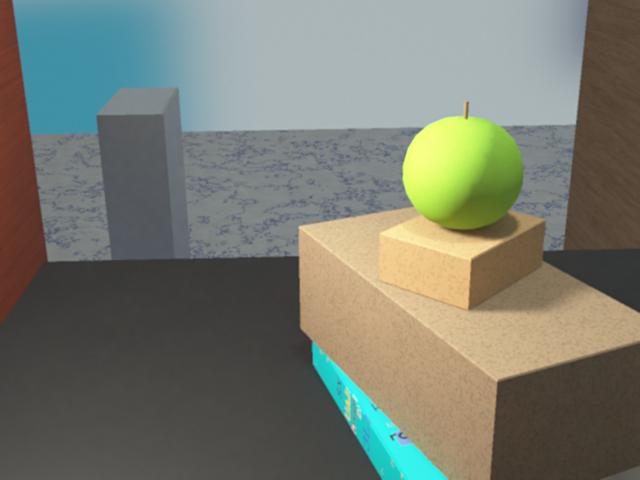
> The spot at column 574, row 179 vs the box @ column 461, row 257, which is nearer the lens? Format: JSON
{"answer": "box @ column 461, row 257"}
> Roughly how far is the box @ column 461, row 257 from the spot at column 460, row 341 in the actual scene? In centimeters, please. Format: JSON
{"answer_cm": 5.0}
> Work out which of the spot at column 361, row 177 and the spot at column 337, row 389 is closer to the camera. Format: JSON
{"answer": "spot at column 337, row 389"}
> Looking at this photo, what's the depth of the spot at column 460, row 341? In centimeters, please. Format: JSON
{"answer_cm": 44.4}
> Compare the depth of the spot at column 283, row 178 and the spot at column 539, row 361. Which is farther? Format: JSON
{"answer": "spot at column 283, row 178"}
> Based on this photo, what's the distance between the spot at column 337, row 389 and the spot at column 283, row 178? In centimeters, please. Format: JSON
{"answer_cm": 318.4}
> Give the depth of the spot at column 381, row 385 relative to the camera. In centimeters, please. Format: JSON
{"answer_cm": 52.5}
